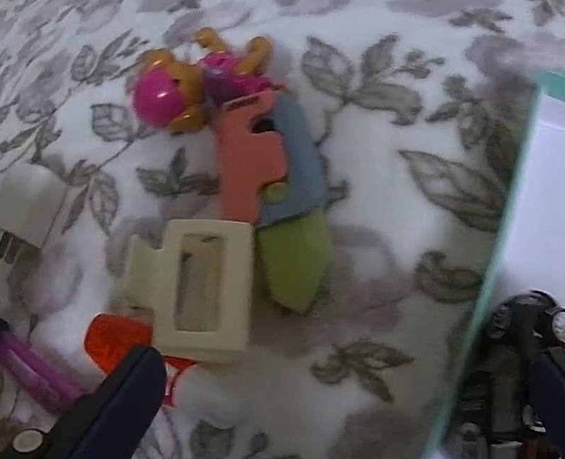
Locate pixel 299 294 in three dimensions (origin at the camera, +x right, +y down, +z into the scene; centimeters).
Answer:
(0.7, 2.5, 16.8)

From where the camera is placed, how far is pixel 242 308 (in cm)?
16.0

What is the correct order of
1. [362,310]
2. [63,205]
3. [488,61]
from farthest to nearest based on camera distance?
[63,205] > [488,61] > [362,310]

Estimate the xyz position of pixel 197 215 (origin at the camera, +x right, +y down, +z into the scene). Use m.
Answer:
(-0.041, -0.007, 0.209)

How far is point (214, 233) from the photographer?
17.1 centimetres

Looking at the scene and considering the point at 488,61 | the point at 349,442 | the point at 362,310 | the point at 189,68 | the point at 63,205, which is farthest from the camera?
the point at 63,205

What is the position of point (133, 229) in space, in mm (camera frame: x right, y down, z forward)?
(-77, 0, 218)

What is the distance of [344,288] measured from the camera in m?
0.172

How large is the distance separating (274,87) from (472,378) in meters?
0.166

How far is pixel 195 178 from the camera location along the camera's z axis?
0.219 metres

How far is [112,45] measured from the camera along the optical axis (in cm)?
30.9

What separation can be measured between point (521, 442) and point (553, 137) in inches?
5.32

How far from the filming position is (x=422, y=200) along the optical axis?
17.8 centimetres

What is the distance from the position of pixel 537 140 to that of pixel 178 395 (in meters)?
0.191

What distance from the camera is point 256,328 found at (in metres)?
0.176

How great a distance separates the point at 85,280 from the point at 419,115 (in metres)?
0.188

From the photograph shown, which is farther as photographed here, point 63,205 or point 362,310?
point 63,205

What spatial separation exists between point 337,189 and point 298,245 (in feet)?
0.116

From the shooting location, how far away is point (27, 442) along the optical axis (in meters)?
0.069

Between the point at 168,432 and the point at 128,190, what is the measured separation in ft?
0.421

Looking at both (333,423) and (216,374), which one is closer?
(333,423)

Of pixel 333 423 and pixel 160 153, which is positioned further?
pixel 160 153

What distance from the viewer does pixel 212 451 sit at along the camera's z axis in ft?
0.520
